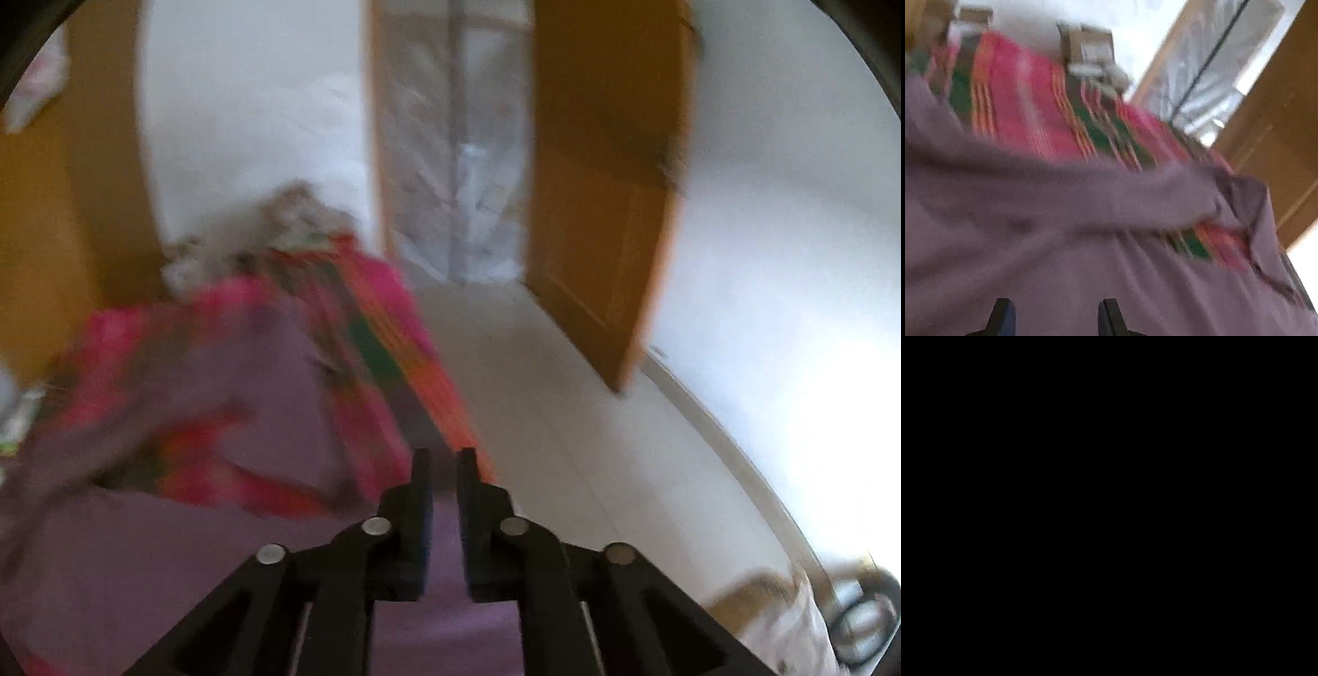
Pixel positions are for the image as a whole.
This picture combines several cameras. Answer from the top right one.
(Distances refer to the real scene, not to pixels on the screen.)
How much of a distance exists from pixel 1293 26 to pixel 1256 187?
183.3 centimetres

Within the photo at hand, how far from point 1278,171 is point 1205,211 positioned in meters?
1.411

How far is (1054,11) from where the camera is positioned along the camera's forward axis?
1283 mm

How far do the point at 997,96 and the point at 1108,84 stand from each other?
91.0 cm

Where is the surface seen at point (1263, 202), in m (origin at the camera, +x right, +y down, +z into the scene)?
(0.261, 0.047, 0.489)

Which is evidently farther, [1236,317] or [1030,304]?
[1236,317]

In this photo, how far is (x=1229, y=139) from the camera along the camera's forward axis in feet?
6.653

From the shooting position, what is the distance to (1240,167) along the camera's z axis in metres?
1.847

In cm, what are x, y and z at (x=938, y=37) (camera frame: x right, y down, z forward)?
(-64.4, -55.3, 102.5)

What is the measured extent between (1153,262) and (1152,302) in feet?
0.155

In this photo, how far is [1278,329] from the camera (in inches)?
12.32

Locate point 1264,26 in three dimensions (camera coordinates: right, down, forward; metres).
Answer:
(1.051, -0.981, 1.774)

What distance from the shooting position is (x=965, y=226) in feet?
0.629

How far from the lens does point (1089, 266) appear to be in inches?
9.21

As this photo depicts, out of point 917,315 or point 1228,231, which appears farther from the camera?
point 1228,231

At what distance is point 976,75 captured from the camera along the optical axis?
1.449ft

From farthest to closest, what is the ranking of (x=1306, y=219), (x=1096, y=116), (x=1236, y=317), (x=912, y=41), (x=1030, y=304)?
(x=1306, y=219) → (x=912, y=41) → (x=1096, y=116) → (x=1236, y=317) → (x=1030, y=304)

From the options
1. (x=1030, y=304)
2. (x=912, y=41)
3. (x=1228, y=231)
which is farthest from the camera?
(x=912, y=41)

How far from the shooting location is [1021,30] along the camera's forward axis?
130.2 cm

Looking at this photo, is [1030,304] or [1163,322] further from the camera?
[1163,322]

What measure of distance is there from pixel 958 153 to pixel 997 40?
0.376m

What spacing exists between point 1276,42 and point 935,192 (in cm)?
231.3

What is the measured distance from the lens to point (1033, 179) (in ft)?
0.808
